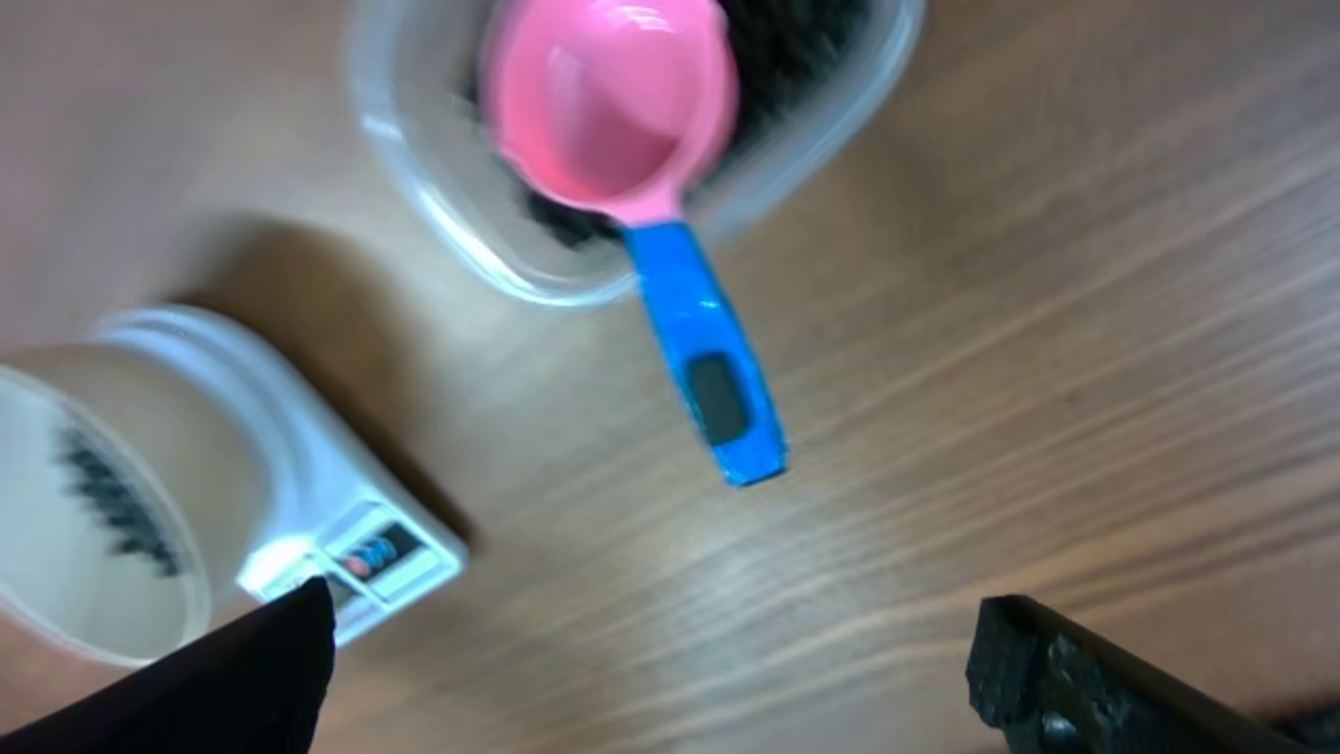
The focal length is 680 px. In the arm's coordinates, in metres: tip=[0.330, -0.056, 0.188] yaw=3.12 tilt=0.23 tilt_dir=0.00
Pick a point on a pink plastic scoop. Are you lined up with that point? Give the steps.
Pink plastic scoop: at (608, 82)
Spot straight below the gripper: (782, 257)
Offset right in the image: about -0.052 m
Offset up in the image: about 0.066 m
Image right, in the arm's axes = (cos(yaw), sin(yaw)) = (cos(3.12), sin(3.12)) = (-1.000, 0.022)
Image up, in the arm's axes = (-sin(yaw), cos(yaw)) = (-0.022, -1.000)
Move = offset right * image right + offset up * image up = -0.052 * (-1.000, 0.022) + 0.066 * (-0.022, -1.000) = (0.051, -0.067) m
Target = tip + move = (0.330, -0.056) + (0.051, -0.067) = (0.381, -0.123) m
Distance to move = sqrt(0.051^2 + (-0.067)^2) = 0.084 m
Lined up (within 0.02 m)? 0.084 >= 0.02, so no
